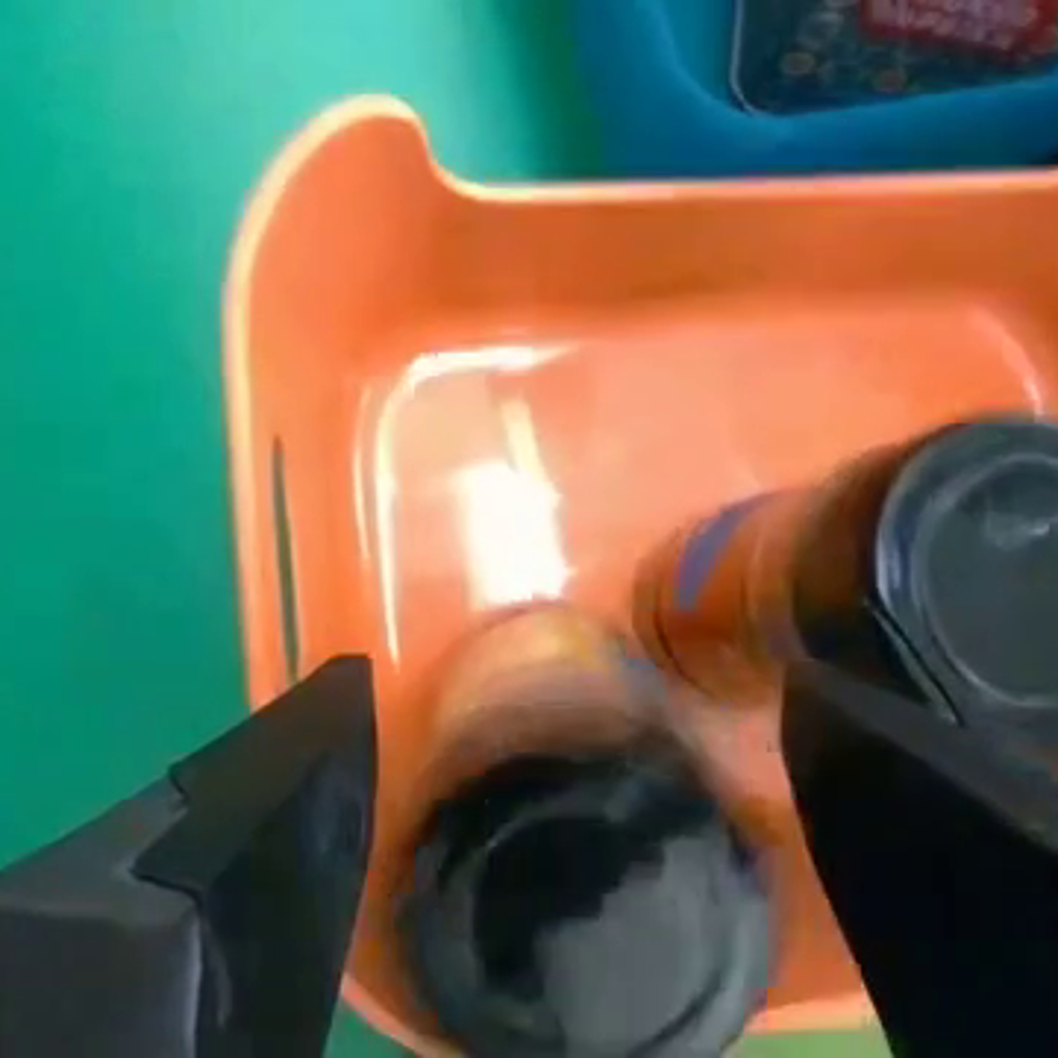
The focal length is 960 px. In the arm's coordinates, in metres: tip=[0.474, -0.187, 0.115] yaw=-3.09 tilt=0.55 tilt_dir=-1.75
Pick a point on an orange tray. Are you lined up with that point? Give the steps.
Orange tray: at (539, 365)
Where the gripper would land: (483, 694)
Error right in the picture ~ 0.012 m
Error up in the picture ~ 0.074 m
Picture right, in the arm's axes = (cos(yaw), sin(yaw)) = (cos(-3.09), sin(-3.09)) = (-0.999, -0.052)
Picture up, in the arm's axes = (-sin(yaw), cos(yaw)) = (0.052, -0.999)
Move = error right * picture right + error up * picture up = 0.012 * (-0.999, -0.052) + 0.074 * (0.052, -0.999) = (-0.008, -0.075) m
Target = tip + move = (0.474, -0.187) + (-0.008, -0.075) = (0.466, -0.262) m
Distance to move = sqrt((-0.008)**2 + (-0.075)**2) = 0.075 m
Lined up (within 0.02 m)? 0.075 >= 0.02, so no
